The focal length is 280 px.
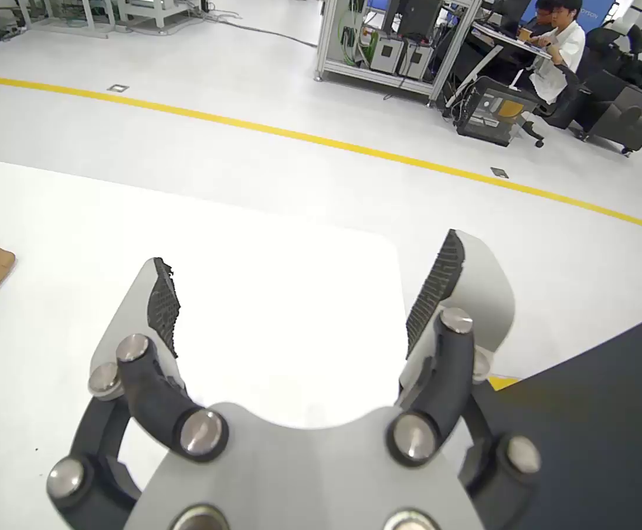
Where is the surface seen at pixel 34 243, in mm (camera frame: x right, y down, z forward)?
(-375, -26, 341)

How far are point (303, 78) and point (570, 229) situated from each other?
2.461m

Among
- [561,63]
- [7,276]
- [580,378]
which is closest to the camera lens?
[7,276]

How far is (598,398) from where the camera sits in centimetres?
58.6

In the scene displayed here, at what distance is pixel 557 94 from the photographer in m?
2.171

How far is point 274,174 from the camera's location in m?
1.569

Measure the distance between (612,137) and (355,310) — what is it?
4222mm

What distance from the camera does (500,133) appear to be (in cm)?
232.2

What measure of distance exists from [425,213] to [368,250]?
129.8 centimetres

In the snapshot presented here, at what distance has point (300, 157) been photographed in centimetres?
171.5

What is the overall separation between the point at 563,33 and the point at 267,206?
265.5 cm

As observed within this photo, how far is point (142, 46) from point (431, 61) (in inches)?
108.81

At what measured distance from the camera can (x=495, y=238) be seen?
1.577m

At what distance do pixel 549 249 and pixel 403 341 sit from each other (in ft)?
5.809

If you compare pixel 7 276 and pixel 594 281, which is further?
pixel 594 281

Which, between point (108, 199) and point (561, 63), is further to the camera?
point (561, 63)

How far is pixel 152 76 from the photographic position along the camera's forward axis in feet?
6.869

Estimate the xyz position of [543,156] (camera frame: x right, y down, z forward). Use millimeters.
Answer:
(1993, -960, 2408)

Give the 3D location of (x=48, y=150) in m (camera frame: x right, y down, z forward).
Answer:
(-1.526, -0.630, 1.420)

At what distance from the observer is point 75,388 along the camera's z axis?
0.851ft

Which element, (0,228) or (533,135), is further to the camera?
(533,135)

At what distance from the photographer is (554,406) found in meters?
0.676

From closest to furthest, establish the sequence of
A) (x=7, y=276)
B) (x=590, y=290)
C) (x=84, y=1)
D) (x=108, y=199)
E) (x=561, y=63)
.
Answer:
(x=7, y=276) → (x=108, y=199) → (x=590, y=290) → (x=561, y=63) → (x=84, y=1)
